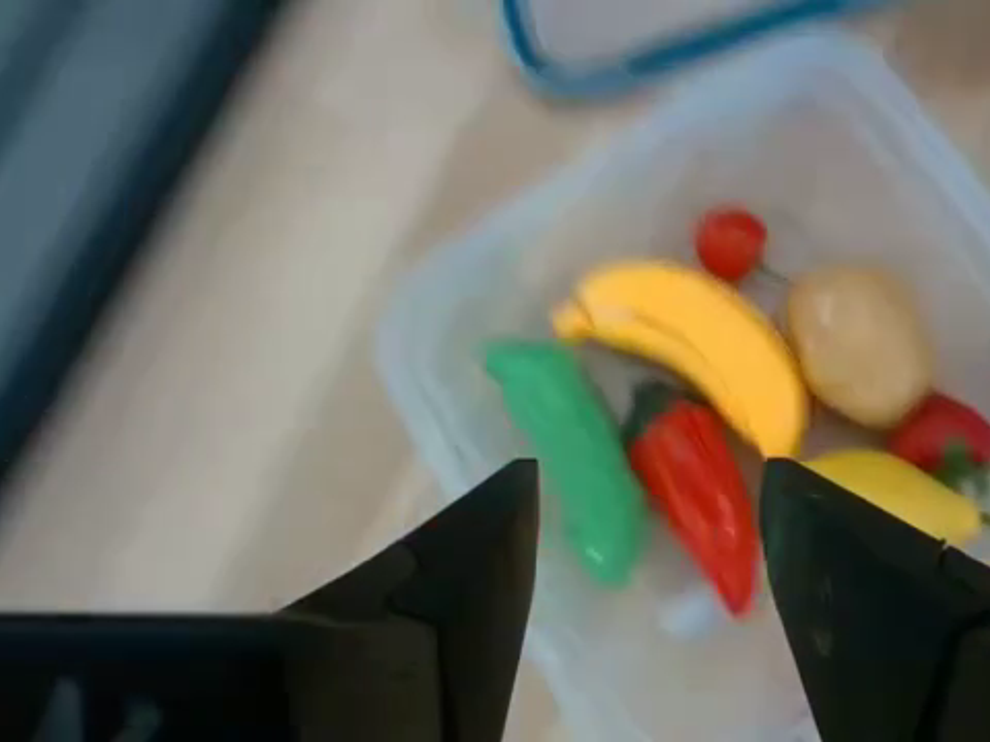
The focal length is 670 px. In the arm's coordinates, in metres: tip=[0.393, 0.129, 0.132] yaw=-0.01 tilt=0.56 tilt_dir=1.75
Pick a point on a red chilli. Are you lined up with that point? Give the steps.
Red chilli: at (698, 495)
Where the gripper would land: (664, 503)
Gap right in the image ≈ 0.011 m
Gap up in the image ≈ 0.003 m
Image right, in the arm's axes = (cos(yaw), sin(yaw)) = (cos(-0.01), sin(-0.01)) = (1.000, -0.010)
Image up, in the arm's axes = (-sin(yaw), cos(yaw)) = (0.010, 1.000)
Move = gap right × image right + gap up × image up = 0.011 × (1.000, -0.010) + 0.003 × (0.010, 1.000) = (0.011, 0.003) m
Goal = tip + move = (0.393, 0.129) + (0.011, 0.003) = (0.404, 0.132) m
Length of the move = √(0.011² + 0.003²) = 0.011 m
Lined up (within 0.02 m)? 0.011 < 0.02, so yes
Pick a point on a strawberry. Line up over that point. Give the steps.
Strawberry: at (947, 431)
Where the gripper would land: (664, 503)
Gap right in the image ≈ 0.087 m
Gap up in the image ≈ 0.022 m
Image right, in the arm's axes = (cos(yaw), sin(yaw)) = (cos(-0.01), sin(-0.01)) = (1.000, -0.010)
Image up, in the arm's axes = (-sin(yaw), cos(yaw)) = (0.010, 1.000)
Move = gap right × image right + gap up × image up = 0.087 × (1.000, -0.010) + 0.022 × (0.010, 1.000) = (0.087, 0.021) m
Goal = tip + move = (0.393, 0.129) + (0.087, 0.021) = (0.480, 0.150) m
Length of the move = √(0.087² + 0.021²) = 0.089 m
Lined up already (within 0.02 m)? 0.089 ≥ 0.02, so no
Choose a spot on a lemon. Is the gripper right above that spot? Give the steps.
Lemon: at (894, 491)
Where the gripper would land: (664, 503)
Gap right in the image ≈ 0.068 m
Gap up in the image ≈ 0.004 m
Image right, in the arm's axes = (cos(yaw), sin(yaw)) = (cos(-0.01), sin(-0.01)) = (1.000, -0.010)
Image up, in the arm's axes = (-sin(yaw), cos(yaw)) = (0.010, 1.000)
Move = gap right × image right + gap up × image up = 0.068 × (1.000, -0.010) + 0.004 × (0.010, 1.000) = (0.068, 0.003) m
Goal = tip + move = (0.393, 0.129) + (0.068, 0.003) = (0.461, 0.132) m
Length of the move = √(0.068² + 0.003²) = 0.068 m
Lined up (within 0.02 m)? 0.068 ≥ 0.02, so no
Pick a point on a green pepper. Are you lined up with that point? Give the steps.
Green pepper: at (570, 450)
Where the gripper would land: (664, 503)
Gap right in the image ≈ -0.031 m
Gap up in the image ≈ 0.018 m
Image right, in the arm's axes = (cos(yaw), sin(yaw)) = (cos(-0.01), sin(-0.01)) = (1.000, -0.010)
Image up, in the arm's axes = (-sin(yaw), cos(yaw)) = (0.010, 1.000)
Move = gap right × image right + gap up × image up = -0.031 × (1.000, -0.010) + 0.018 × (0.010, 1.000) = (-0.031, 0.018) m
Goal = tip + move = (0.393, 0.129) + (-0.031, 0.018) = (0.362, 0.147) m
Length of the move = √((-0.031)² + 0.018²) = 0.036 m
Lined up (within 0.02 m)? 0.036 ≥ 0.02, so no
